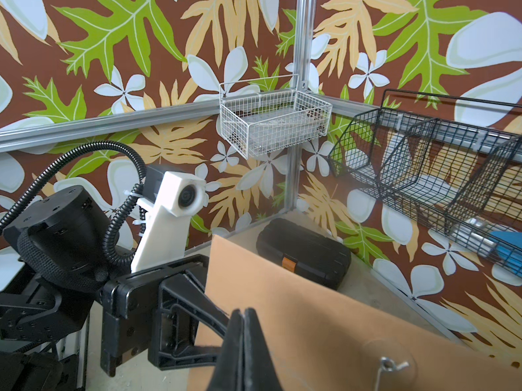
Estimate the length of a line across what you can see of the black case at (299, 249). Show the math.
True size ≈ 25.3 cm
Edges: (260, 232), (347, 271)
Apparent size = sqrt((347 - 260)^2 + (271 - 232)^2) = 95 px
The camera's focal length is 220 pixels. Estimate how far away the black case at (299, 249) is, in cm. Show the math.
Distance = focal length * true size / apparent size = 220 * 25.3 / 95 = 58.6 cm
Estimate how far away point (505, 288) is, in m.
0.410
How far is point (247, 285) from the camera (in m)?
0.148
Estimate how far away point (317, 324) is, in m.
0.127
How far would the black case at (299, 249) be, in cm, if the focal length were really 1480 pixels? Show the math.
Distance = focal length * true size / apparent size = 1480 * 25.3 / 95 = 394.1 cm
